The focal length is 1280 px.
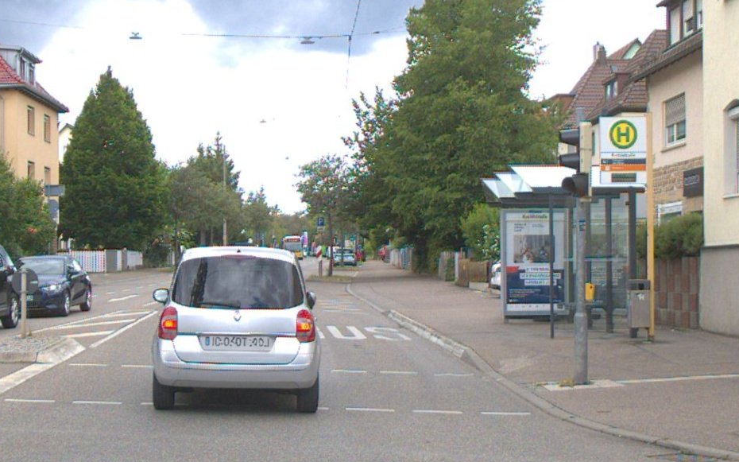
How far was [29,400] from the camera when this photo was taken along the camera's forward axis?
13080 mm

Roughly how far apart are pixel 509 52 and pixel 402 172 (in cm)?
695

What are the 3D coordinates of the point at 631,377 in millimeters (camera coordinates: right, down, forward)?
(3198, 1709, 15995)

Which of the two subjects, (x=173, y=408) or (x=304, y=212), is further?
(x=304, y=212)

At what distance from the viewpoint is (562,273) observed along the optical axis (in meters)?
25.8

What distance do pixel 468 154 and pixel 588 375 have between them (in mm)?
40086

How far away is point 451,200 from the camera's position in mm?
55401

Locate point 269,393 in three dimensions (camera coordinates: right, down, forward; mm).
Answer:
(-962, 1491, 12323)

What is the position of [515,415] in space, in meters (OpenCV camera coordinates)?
(1.46, 1.77, 13.07)

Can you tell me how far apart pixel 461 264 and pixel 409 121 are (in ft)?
38.2

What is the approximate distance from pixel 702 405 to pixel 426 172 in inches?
1781

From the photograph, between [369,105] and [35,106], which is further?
[35,106]

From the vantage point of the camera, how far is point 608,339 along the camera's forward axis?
2084cm

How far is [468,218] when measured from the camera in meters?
56.1

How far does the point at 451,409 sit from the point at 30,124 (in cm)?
5790

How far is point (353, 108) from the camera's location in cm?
6213

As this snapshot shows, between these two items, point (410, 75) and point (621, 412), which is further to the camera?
point (410, 75)

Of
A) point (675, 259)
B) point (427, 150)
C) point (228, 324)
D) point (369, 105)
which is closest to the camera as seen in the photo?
point (228, 324)

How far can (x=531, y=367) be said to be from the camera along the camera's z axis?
17.6 meters

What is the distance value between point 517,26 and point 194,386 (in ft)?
154

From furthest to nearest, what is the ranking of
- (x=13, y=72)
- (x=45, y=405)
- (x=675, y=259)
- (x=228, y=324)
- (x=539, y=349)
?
(x=13, y=72)
(x=675, y=259)
(x=539, y=349)
(x=45, y=405)
(x=228, y=324)

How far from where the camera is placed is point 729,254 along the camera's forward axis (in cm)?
2128

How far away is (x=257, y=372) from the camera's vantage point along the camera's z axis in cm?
1172
